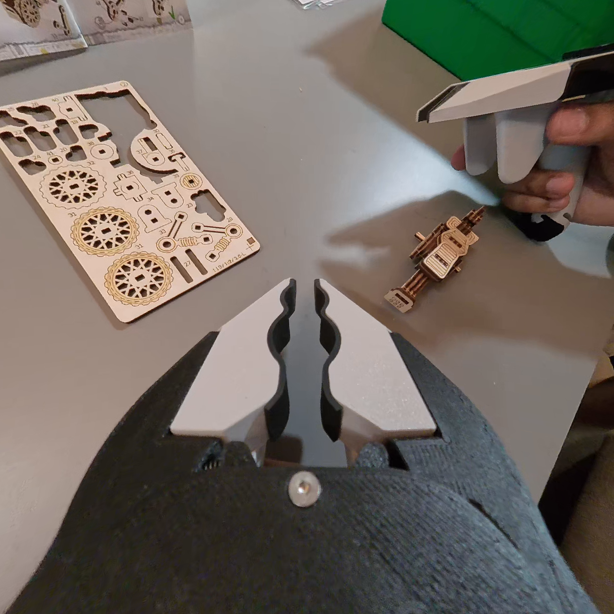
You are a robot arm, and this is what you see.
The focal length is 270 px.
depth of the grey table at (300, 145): 0.22 m
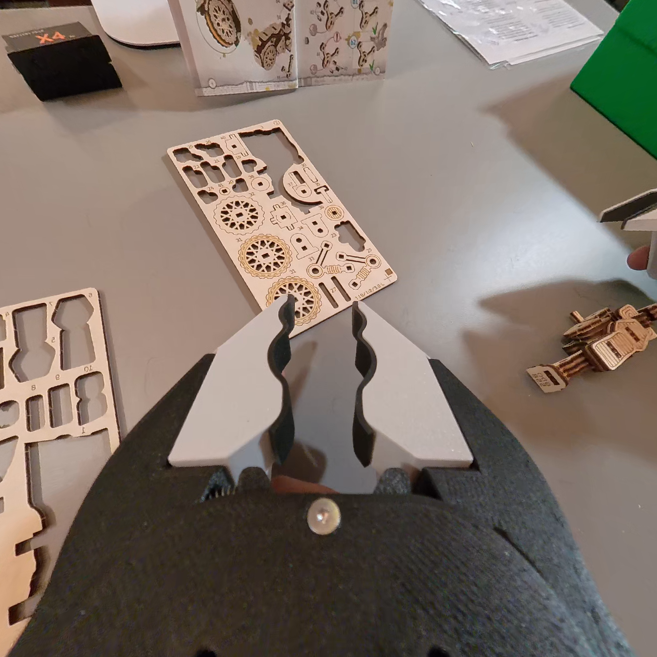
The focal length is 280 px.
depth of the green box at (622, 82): 0.27 m
